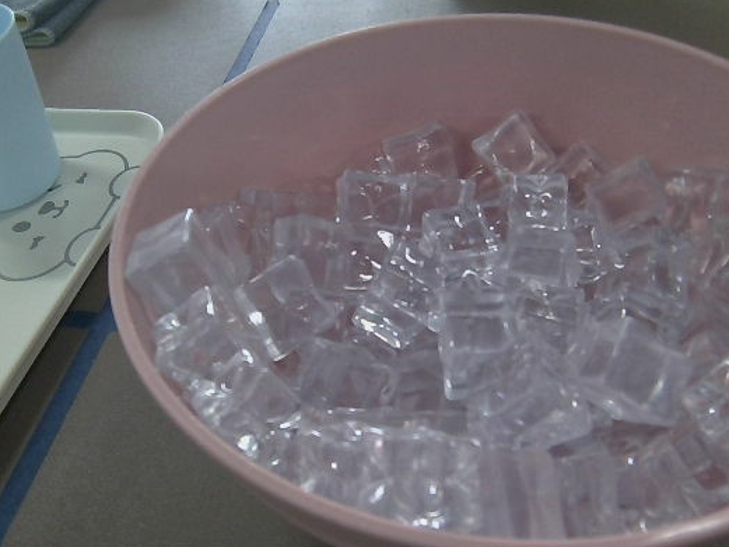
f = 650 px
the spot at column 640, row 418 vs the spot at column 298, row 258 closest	the spot at column 640, row 418
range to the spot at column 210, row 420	5.3 in
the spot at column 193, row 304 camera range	6.2 in
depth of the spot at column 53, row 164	13.7 in
